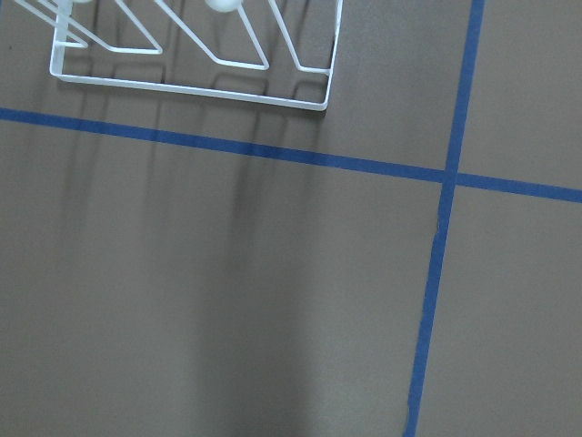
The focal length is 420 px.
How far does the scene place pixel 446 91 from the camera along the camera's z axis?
1.077 feet

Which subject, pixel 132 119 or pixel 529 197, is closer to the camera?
pixel 529 197

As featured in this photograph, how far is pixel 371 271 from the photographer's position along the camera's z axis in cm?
33.1

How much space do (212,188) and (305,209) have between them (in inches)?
3.06

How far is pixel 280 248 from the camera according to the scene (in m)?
0.34

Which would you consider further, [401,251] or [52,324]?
[52,324]

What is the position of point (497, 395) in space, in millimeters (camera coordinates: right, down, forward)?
(158, 137, 322)

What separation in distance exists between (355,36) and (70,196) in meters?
0.27

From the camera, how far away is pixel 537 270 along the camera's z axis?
0.32 metres

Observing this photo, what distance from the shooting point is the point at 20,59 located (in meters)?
0.36

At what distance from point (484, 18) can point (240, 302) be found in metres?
0.29

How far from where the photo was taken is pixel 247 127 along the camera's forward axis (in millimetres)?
341

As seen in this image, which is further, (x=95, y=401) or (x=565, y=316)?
(x=95, y=401)

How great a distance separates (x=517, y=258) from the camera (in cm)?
32.2

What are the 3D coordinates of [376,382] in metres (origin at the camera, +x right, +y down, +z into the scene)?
(0.066, 0.130, 0.330)

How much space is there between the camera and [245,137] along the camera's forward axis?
0.34 m

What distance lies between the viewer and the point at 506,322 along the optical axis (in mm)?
322

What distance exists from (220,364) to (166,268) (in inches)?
3.53

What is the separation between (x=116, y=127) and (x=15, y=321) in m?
0.19

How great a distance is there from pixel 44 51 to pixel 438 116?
1.089 ft

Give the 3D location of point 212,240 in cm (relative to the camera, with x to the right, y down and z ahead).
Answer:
(-6.5, 1.9, 34.2)
